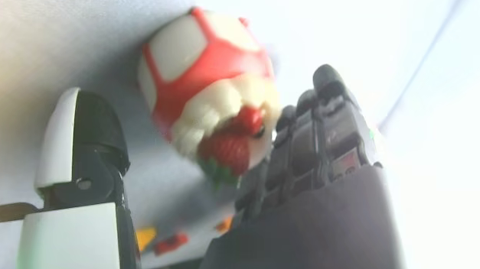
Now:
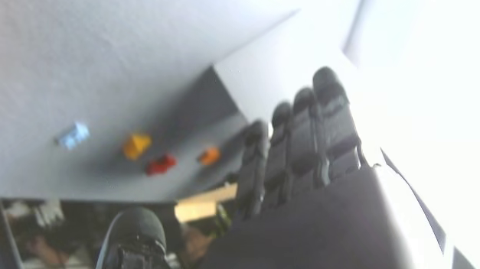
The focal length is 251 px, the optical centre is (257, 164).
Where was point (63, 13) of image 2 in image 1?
[9, 162]
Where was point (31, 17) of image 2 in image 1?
out of view
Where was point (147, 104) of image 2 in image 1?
[148, 207]
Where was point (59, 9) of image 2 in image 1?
[0, 160]
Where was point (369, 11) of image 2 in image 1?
[424, 83]
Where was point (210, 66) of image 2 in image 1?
hidden
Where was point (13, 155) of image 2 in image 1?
out of view
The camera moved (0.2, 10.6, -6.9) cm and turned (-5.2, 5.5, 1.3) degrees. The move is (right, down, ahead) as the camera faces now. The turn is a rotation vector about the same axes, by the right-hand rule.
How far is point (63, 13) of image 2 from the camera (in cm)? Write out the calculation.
Match in image 1: (9, 162)
Lens distortion: too large to triangulate
Depth by eye ~ 18.7 cm
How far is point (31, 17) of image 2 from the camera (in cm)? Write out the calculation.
Match in image 1: out of view, so can't triangulate
Depth by eye ~ 17.8 cm
